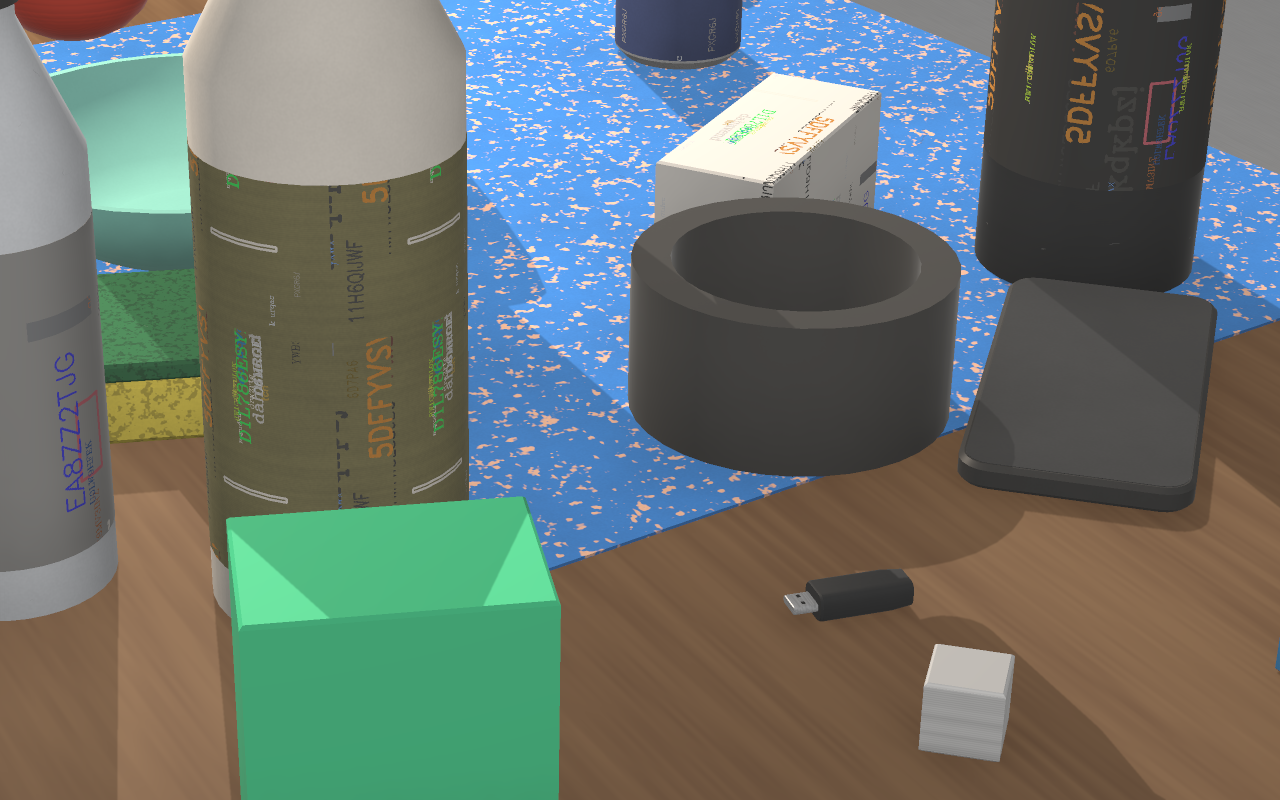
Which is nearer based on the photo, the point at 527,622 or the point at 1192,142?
the point at 527,622

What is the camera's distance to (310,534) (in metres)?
0.583

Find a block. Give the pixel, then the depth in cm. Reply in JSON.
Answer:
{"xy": [966, 702], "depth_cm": 64.0}

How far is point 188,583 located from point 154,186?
10.92 inches

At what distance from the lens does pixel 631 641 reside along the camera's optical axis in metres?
0.693

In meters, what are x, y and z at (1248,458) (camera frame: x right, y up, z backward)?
(0.184, -0.018, -0.795)

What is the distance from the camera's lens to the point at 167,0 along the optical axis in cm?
116.4

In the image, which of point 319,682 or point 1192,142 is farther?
point 1192,142

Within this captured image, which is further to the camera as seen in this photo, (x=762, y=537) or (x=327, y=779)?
(x=762, y=537)

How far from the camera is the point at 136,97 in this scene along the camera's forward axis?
3.187ft

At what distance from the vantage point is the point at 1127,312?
86.6 cm

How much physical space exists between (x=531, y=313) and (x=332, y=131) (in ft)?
0.842

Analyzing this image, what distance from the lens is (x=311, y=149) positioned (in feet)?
2.047

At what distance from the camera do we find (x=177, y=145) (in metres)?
0.970

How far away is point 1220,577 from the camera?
0.730m

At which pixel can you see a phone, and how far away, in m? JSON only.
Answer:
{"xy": [1093, 396], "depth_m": 0.809}

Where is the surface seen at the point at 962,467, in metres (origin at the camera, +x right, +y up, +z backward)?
(0.095, -0.020, -0.773)

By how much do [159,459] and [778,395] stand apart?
0.184 m

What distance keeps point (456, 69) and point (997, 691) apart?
0.200 metres
